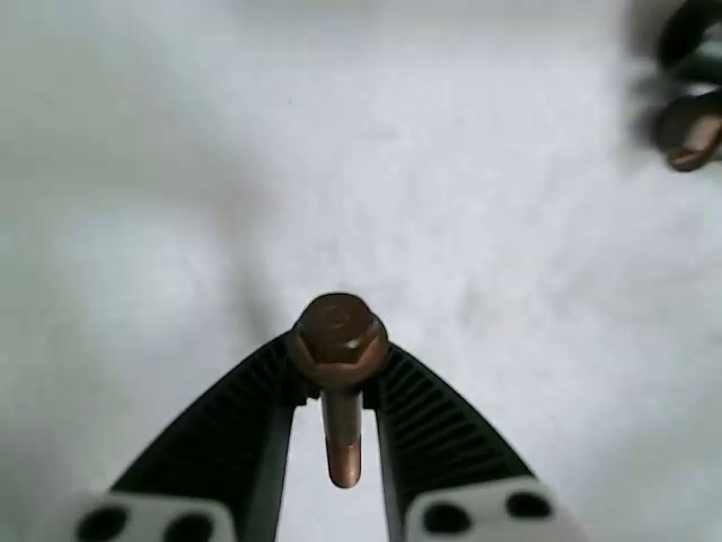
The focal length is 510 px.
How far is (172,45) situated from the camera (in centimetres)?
13.5

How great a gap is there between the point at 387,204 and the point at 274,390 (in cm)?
7.1

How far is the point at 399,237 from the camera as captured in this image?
162 mm

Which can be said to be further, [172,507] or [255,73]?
[255,73]

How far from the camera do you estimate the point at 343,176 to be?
0.500ft

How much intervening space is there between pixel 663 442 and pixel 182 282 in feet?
0.634

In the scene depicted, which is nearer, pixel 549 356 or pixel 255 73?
pixel 255 73

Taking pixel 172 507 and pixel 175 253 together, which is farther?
pixel 175 253

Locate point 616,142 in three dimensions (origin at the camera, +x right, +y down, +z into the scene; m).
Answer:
(0.074, -0.037, 0.148)

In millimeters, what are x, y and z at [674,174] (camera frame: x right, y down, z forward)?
(94, -29, 153)

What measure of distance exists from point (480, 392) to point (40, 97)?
17.0 centimetres

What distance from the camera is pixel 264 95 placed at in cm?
14.1

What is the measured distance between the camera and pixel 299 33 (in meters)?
0.134

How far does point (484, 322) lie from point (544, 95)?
0.076 metres

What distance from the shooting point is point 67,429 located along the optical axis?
0.198m

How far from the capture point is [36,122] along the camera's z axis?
0.145 metres

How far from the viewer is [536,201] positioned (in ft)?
0.513
